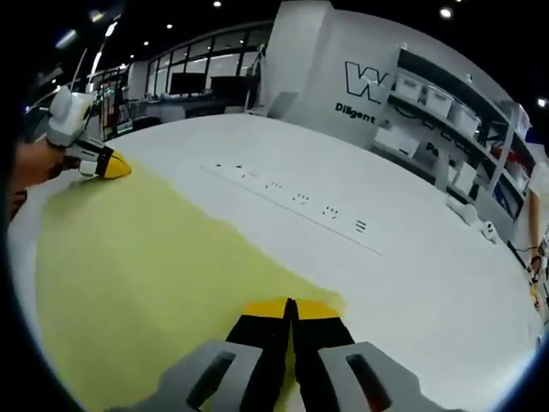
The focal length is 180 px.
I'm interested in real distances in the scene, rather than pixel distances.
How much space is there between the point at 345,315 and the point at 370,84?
8.158ft

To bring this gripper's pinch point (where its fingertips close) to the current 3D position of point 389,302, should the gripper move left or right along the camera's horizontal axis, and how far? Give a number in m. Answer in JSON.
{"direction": "right", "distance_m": 0.084}

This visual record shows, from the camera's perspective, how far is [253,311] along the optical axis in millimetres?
87

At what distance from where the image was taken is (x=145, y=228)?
0.444ft

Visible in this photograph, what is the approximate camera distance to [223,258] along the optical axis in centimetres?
13.6

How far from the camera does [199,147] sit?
336 millimetres

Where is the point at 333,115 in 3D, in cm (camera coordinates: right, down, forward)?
(64.1, -129.3, 204.9)

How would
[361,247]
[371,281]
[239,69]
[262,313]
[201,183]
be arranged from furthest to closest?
[239,69] → [201,183] → [361,247] → [371,281] → [262,313]

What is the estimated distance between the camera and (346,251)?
175 mm

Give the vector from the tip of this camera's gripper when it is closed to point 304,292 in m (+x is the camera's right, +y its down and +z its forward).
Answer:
(0.004, 0.003, 0.000)

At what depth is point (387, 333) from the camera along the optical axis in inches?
4.14

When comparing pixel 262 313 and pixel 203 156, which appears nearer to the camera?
pixel 262 313

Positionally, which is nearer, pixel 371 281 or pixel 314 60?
pixel 371 281

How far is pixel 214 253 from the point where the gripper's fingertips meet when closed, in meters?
0.072

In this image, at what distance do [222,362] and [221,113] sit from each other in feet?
7.959

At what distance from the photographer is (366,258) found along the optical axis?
0.171 meters

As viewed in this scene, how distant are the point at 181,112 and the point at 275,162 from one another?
6.346ft

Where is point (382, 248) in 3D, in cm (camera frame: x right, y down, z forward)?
(11.5, 3.9, 18.9)

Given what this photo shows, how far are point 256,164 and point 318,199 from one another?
12.9 centimetres

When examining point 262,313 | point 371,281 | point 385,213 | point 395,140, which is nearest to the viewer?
point 262,313

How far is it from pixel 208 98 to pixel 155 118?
772 mm

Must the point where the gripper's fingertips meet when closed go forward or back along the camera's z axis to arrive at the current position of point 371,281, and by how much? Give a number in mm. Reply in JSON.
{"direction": "forward", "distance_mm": 21}

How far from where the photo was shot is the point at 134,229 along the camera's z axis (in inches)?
5.11

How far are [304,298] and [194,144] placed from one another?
1.230 ft

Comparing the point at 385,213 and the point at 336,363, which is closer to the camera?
the point at 336,363

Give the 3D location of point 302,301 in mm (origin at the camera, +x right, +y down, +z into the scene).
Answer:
(11, 52, 100)

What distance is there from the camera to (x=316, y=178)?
30.2cm
